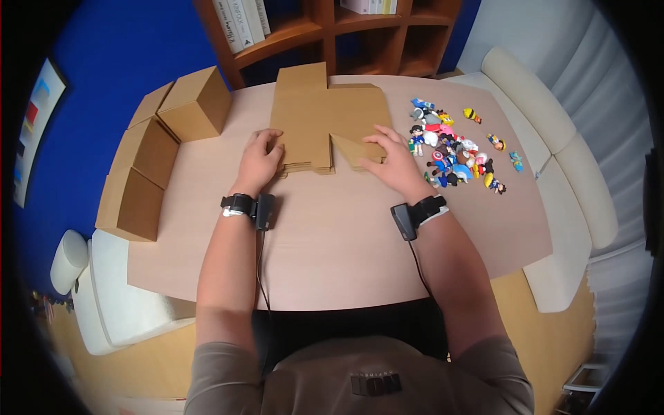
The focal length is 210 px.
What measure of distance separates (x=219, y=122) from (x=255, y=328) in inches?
20.91

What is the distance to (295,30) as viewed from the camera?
55.0 cm

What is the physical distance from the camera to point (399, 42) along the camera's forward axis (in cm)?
76.8

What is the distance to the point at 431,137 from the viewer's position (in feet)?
1.526

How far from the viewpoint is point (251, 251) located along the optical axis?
1.174 ft

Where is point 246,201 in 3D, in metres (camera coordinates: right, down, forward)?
(-0.171, -0.001, 0.375)

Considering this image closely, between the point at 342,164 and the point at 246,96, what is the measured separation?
0.446 m

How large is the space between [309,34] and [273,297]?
79.9 cm

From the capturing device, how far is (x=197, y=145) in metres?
0.478

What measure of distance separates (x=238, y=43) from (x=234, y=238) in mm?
625

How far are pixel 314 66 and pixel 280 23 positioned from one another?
11.25 inches

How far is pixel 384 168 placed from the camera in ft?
1.322

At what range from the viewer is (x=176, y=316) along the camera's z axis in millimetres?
685

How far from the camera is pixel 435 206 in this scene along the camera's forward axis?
13.96 inches

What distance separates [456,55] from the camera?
1274 mm

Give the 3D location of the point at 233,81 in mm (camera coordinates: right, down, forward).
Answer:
(-352, -411, 573)

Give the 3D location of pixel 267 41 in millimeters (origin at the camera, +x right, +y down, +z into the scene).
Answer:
(-240, -557, 547)
